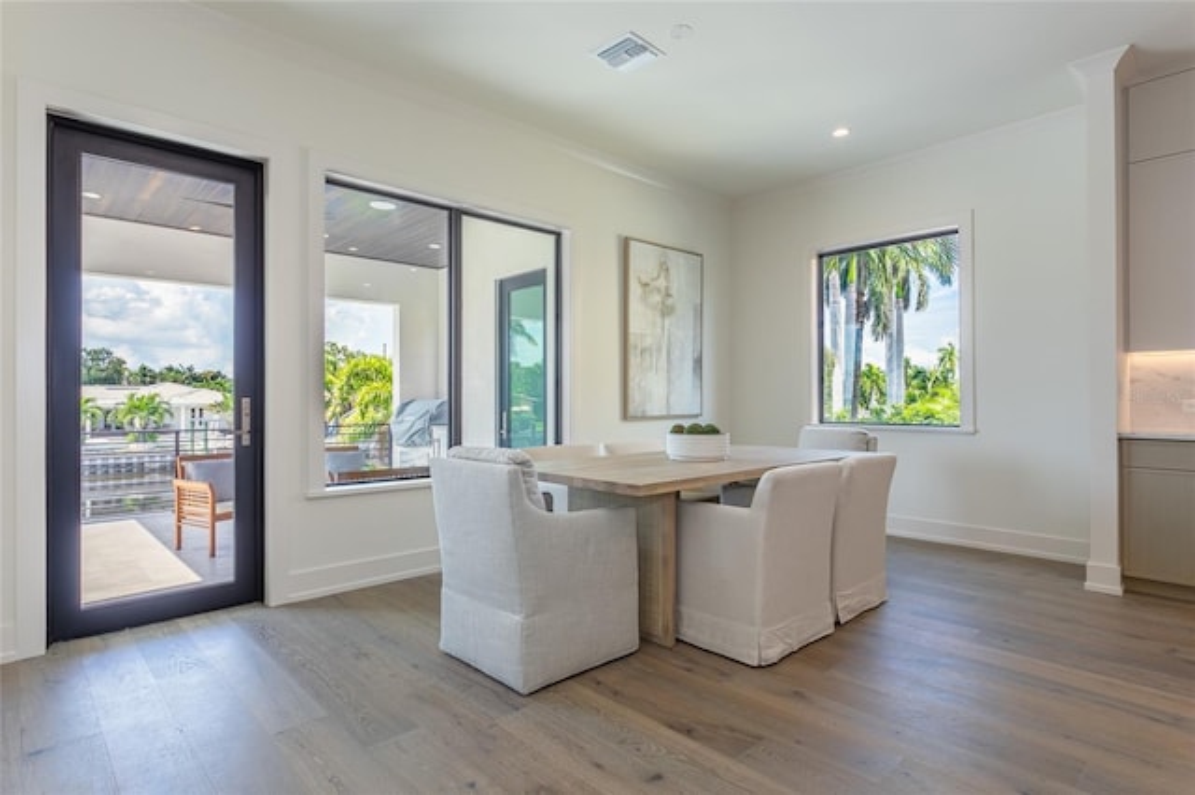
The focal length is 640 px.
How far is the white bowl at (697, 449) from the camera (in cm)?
308.0
